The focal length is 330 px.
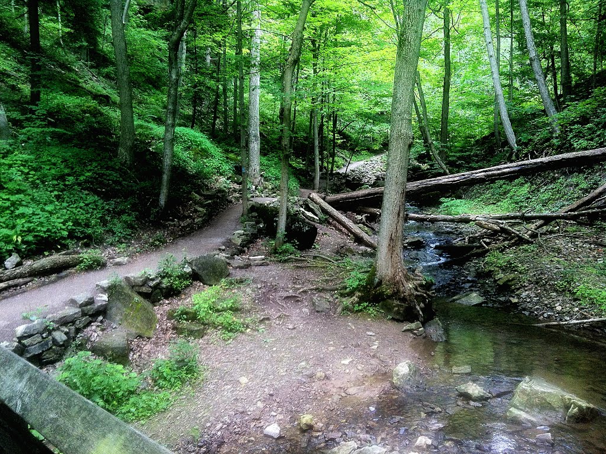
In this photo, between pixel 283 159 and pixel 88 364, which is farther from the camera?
pixel 283 159

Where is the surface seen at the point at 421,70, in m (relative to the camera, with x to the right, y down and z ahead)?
(6.36, -8.37, 17.52)

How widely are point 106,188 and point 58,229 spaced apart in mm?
2309

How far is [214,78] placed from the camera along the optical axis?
53.0 ft

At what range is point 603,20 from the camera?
1386cm

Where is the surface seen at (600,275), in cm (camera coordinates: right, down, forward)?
(655, 107, 718)

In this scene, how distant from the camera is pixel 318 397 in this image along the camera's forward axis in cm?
460

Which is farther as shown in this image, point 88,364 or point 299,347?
point 299,347

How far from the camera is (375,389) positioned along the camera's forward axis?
4.72 m

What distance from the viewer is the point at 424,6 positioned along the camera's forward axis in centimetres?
617

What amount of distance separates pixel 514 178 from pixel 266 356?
12.3 m

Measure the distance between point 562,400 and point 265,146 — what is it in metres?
18.4

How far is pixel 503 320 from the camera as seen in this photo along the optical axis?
693cm

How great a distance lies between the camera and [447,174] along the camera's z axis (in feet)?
51.9

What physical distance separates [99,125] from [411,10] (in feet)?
35.5

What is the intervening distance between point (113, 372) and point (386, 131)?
2357 cm

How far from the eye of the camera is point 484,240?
10904 mm

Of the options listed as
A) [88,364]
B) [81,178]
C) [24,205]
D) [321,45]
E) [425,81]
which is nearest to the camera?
[88,364]

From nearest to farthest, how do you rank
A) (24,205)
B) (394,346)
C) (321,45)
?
(394,346)
(24,205)
(321,45)

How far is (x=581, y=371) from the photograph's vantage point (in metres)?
4.86

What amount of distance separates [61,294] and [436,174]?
18078 mm

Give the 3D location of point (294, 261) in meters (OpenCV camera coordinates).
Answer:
(-0.24, 0.97, 9.18)

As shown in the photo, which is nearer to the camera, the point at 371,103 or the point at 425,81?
the point at 371,103
